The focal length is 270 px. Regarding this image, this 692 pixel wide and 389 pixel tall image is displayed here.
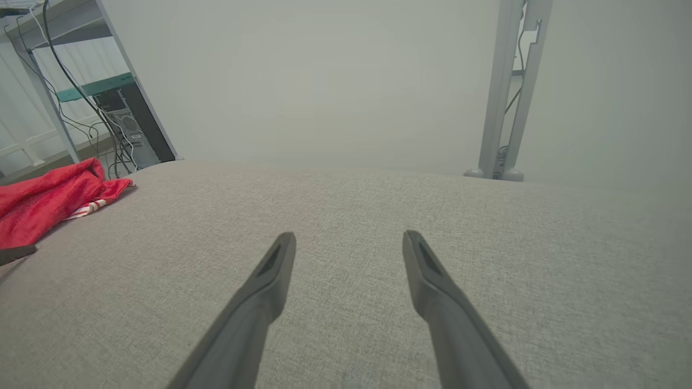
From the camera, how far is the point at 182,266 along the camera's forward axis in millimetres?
234

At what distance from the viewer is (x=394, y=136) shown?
599 mm

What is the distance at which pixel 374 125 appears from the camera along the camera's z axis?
1.981 feet

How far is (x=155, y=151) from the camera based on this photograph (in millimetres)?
1382

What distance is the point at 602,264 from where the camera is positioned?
0.575ft

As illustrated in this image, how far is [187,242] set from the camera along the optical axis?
26.2 cm

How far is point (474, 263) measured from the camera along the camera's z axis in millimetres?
190

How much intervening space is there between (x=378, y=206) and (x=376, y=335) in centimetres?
14.1

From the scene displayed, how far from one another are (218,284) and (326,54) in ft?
1.729

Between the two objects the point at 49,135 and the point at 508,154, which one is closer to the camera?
the point at 508,154

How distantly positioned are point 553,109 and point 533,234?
0.392 meters

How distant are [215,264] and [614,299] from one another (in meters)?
0.283

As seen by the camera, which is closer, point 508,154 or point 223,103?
point 508,154

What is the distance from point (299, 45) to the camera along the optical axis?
56.3 cm

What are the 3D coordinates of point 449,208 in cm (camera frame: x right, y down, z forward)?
(10.0, -0.8, 25.4)

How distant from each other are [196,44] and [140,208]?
531mm

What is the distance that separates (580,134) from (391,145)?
1.151 feet

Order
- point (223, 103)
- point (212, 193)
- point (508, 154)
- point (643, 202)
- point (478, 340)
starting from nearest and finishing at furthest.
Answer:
point (478, 340), point (643, 202), point (212, 193), point (508, 154), point (223, 103)

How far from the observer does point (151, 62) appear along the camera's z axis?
73.5cm

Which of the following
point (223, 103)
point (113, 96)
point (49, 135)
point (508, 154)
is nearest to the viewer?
point (508, 154)

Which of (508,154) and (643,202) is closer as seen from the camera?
(643,202)

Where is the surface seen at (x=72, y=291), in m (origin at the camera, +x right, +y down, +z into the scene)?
(-0.247, 0.067, 0.231)

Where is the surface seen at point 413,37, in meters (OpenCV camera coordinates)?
(0.125, -0.327, 0.476)
